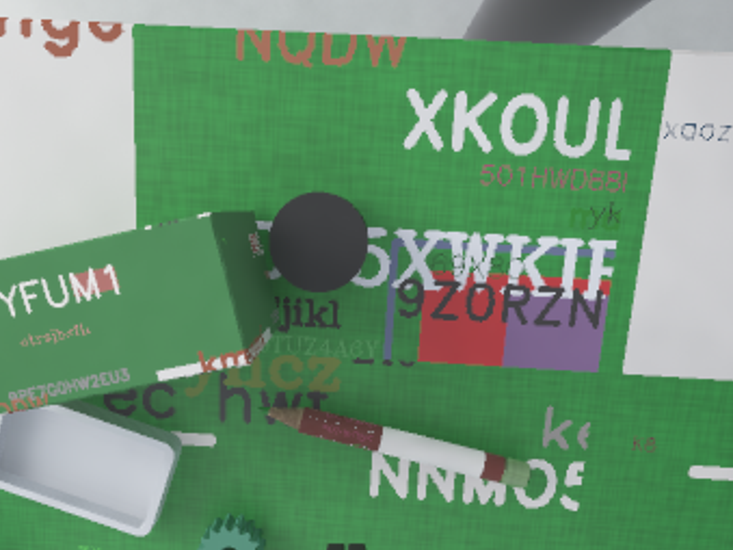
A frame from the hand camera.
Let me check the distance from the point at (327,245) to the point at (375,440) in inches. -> 3.5 inches.
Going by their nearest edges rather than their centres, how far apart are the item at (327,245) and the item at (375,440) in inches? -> 2.2 inches.
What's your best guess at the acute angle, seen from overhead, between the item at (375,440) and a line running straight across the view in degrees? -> 14 deg.
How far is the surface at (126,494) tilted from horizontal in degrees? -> 0 deg.
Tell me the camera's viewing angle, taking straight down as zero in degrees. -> 6 deg.
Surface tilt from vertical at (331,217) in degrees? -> 90 deg.
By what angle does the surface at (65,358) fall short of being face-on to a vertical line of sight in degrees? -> 0 deg.
